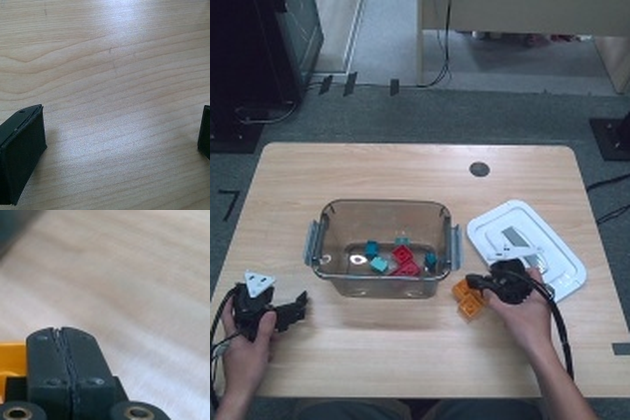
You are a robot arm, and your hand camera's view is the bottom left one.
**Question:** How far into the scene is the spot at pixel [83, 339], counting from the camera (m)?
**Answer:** 0.097 m.

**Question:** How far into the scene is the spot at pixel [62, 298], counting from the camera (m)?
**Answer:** 0.144 m.

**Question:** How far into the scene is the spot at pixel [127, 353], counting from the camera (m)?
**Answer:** 0.131 m.

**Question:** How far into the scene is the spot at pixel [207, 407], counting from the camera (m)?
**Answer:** 0.121 m.

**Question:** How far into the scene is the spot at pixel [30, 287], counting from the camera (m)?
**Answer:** 0.148 m.

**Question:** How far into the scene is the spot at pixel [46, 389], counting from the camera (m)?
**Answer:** 0.075 m.

